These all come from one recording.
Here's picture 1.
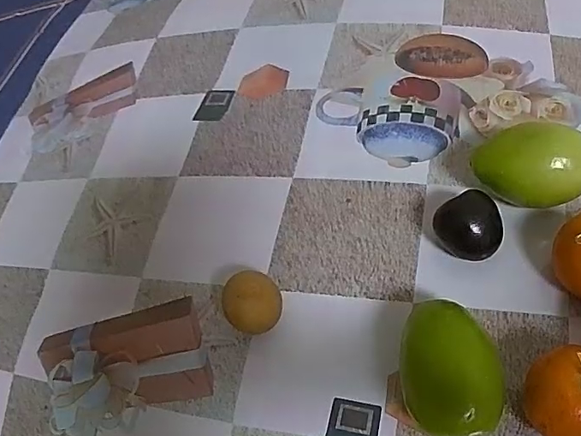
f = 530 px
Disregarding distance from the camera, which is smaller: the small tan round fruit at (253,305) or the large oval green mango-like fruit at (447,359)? small tan round fruit
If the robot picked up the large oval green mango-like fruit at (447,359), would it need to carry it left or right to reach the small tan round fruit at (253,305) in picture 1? left
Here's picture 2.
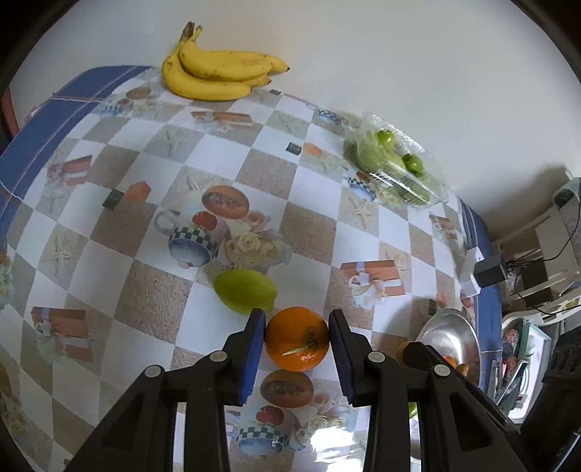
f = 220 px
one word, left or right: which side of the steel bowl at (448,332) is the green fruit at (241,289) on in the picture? left
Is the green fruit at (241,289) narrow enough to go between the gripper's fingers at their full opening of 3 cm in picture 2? No.
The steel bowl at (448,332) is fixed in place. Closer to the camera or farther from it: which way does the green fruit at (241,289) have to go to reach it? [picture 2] farther
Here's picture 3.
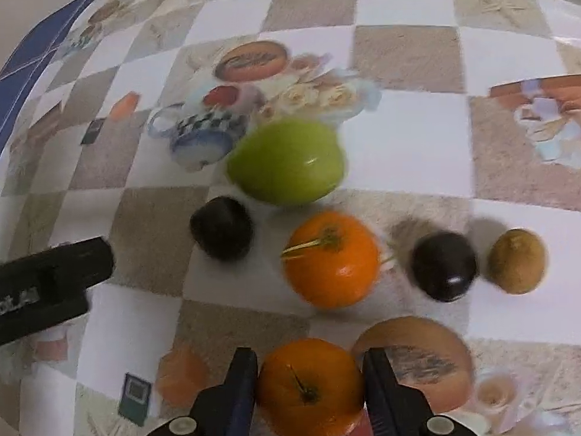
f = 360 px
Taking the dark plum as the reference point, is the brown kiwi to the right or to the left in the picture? right
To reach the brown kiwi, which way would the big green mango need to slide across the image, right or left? right
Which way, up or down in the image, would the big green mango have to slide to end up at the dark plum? down
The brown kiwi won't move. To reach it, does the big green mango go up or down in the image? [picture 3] down
